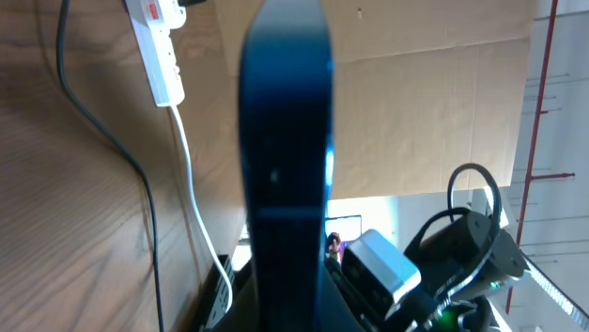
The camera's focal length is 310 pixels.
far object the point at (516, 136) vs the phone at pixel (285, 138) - The point at (516, 136).
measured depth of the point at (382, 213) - 3.33 m.
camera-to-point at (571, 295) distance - 3.74 m.
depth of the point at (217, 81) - 0.75 m.
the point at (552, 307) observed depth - 3.58 m.
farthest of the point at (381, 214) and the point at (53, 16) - The point at (381, 214).
